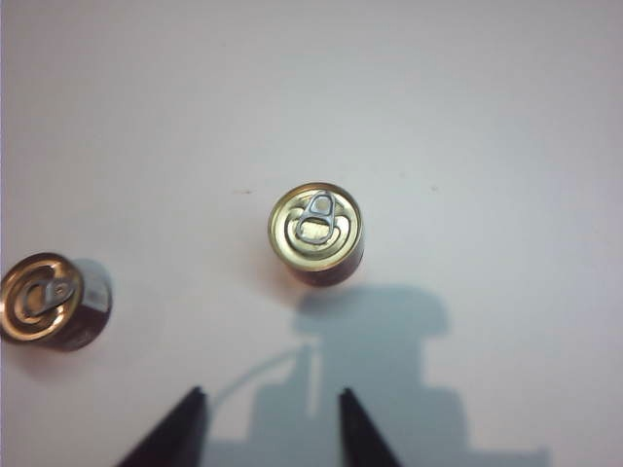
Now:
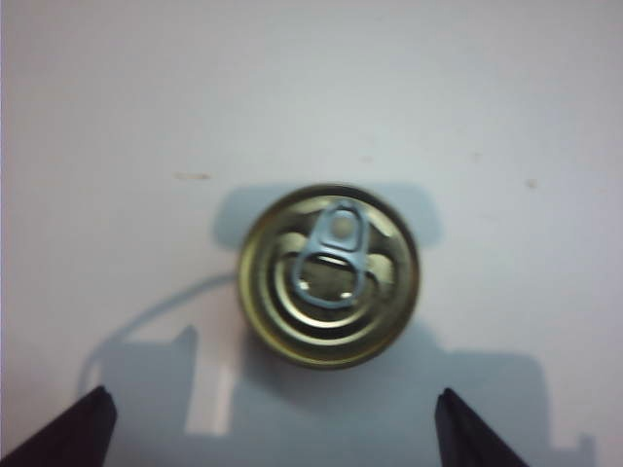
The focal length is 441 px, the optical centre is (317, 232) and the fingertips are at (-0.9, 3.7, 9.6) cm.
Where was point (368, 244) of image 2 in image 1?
[335, 211]
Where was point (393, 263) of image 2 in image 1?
[348, 220]
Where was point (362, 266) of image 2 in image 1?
[332, 222]
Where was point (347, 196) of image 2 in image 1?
[324, 189]
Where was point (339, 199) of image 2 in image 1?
[320, 191]
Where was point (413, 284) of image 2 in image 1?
[357, 229]
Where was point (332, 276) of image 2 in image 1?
[318, 228]
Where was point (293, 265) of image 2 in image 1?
[297, 223]
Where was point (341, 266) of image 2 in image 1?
[322, 222]
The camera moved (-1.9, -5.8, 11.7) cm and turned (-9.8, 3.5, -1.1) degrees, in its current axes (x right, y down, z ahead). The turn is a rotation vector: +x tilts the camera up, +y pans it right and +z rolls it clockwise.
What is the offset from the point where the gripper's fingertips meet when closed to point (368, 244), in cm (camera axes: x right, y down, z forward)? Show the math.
Match in image 1: (335, 211)
Lens distortion: small
With the camera's turn undone = (335, 211) rotated by (9.8, -3.5, 1.1) degrees = (309, 134)
Disparity in y = 134 − 244 = -110 px
Pixels from centre = 134 − 232 = -98 px
Depth = (focal length × move down − pixels from centre × move ahead) / disparity = (441 × (-5.8) − (-98) × 11.7) / (-110) = (-2557.8 − (-1146.6)) / (-110) = -1411.2 / (-110) = 12.8 cm
Right of the camera = (x − centre x) × depth / focal length = (368 − 317) × 12.8 / 441 = 1.5 cm
Down from the camera = (y − centre y) × depth / focal length = (244 − 232) × 12.8 / 441 = 0.3 cm
From the fingertips = (right, down, depth) − fingertips = (1.5, 0.3, 12.8) − (-0.9, 3.7, 9.6) = (2.4, -3.4, 3.2) cm
Between the fingers? no
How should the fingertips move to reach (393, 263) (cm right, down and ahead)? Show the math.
Match in image 1: (348, 220)
Lens distortion: small
With the camera's turn undone = (348, 220) rotated by (9.8, -3.5, 1.1) degrees = (322, 144)
Disparity in y = 144 − 263 = -119 px
Pixels from centre = 144 − 232 = -88 px
Depth = (focal length × move down − pixels from centre × move ahead) / disparity = (441 × (-5.8) − (-88) × 11.7) / (-119) = (-2557.8 − (-1029.6)) / (-119) = -1528.2 / (-119) = 12.8 cm
Right of the camera = (x − centre x) × depth / focal length = (393 − 317) × 12.8 / 441 = 2.2 cm
Down from the camera = (y − centre y) × depth / focal length = (263 − 232) × 12.8 / 441 = 0.9 cm
From the fingertips = (right, down, depth) − fingertips = (2.2, 0.9, 12.8) − (-0.9, 3.7, 9.6) = (3.1, -2.8, 3.2) cm
Between the fingers? no
